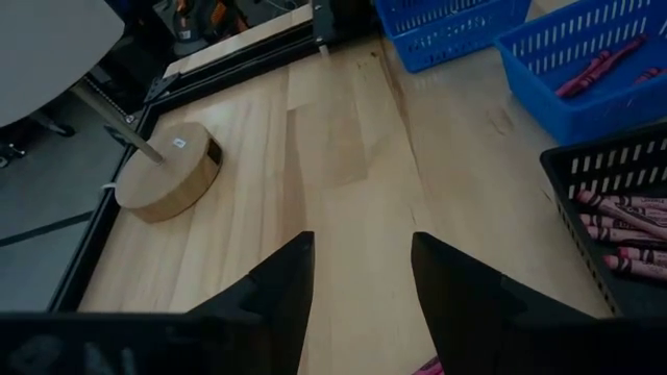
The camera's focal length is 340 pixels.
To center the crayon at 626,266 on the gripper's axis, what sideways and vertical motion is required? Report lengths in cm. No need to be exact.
right 16 cm and down 6 cm

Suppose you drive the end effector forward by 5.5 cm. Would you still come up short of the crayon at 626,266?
yes

